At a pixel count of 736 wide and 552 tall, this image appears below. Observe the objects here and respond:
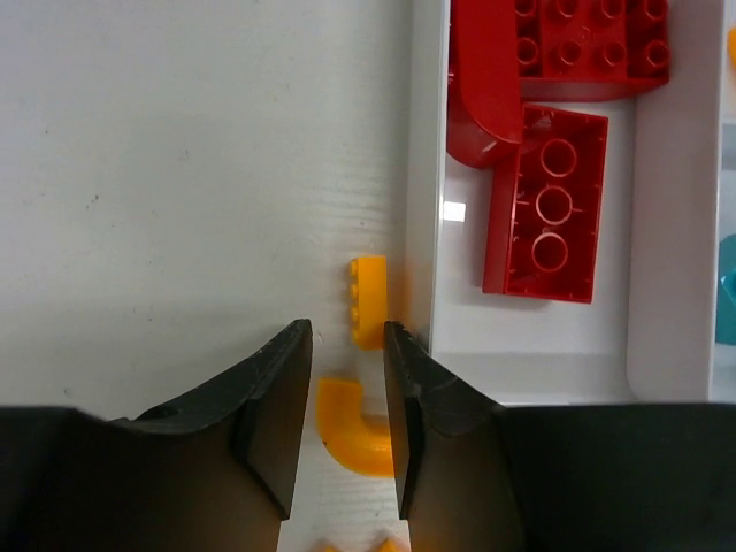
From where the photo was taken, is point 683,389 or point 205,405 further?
point 683,389

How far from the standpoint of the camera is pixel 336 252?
16.5 centimetres

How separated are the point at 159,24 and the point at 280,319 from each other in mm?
113

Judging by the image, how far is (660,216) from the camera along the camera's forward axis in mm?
159

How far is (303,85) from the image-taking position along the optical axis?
0.163m

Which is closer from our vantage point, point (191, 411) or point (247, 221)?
point (191, 411)

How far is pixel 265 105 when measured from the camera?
162 mm

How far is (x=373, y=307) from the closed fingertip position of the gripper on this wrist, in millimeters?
14

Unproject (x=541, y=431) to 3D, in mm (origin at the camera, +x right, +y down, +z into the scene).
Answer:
(13, 11, 33)

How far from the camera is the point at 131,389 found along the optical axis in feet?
0.514

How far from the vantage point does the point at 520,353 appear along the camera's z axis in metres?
0.171

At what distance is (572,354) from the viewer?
173 millimetres

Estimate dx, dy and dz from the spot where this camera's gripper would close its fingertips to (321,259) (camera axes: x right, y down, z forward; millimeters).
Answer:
(-12, -25, 15)

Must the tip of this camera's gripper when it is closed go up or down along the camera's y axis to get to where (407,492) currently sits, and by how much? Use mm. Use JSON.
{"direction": "down", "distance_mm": 26}

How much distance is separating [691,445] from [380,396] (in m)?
0.139

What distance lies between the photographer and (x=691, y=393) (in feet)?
0.469

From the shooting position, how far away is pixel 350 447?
0.523 ft

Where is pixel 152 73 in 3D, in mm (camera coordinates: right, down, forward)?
(-77, -74, 157)

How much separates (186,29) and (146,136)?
41mm

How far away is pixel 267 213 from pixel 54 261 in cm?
7.4

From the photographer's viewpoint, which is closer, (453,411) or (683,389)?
(453,411)

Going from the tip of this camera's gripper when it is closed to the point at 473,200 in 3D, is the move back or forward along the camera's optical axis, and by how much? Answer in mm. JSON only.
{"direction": "forward", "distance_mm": 18}

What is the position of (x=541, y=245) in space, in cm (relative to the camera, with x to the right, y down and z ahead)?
(5.8, -1.3, 15.3)

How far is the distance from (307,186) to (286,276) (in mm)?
33

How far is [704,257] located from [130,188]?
192mm
